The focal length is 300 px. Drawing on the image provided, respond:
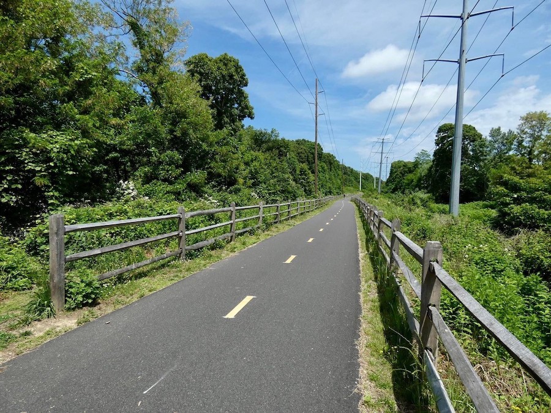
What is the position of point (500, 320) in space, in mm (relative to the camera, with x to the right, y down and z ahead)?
(2590, 1318, 3480)

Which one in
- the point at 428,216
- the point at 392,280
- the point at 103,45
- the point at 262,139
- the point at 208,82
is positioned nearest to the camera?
the point at 392,280

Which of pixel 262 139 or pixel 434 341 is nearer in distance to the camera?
pixel 434 341

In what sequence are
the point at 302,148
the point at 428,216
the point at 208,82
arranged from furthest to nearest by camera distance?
1. the point at 302,148
2. the point at 208,82
3. the point at 428,216

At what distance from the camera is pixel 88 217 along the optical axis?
23.0 ft

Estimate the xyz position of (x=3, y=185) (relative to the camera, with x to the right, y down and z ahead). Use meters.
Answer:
(-8.63, -0.66, 9.61)

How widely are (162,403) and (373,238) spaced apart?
972 centimetres

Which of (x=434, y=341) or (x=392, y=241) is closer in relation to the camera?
(x=434, y=341)

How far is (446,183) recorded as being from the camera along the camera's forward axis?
164 ft

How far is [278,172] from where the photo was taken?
34.6m

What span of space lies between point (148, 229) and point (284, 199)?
23739mm

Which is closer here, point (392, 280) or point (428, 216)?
point (392, 280)

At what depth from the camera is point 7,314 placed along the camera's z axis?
441cm

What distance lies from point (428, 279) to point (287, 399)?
5.89ft

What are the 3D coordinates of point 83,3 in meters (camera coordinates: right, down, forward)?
(-12.09, -12.76, 19.05)

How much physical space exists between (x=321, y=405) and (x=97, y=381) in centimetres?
216

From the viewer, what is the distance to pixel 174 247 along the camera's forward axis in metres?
8.46

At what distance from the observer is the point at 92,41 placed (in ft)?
64.9

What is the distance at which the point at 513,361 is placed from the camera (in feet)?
10.4

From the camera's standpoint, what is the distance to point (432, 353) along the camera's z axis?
2902 mm

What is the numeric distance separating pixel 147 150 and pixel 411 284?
16249 millimetres

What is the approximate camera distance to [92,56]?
18.2 metres

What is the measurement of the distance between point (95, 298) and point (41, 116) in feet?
31.9
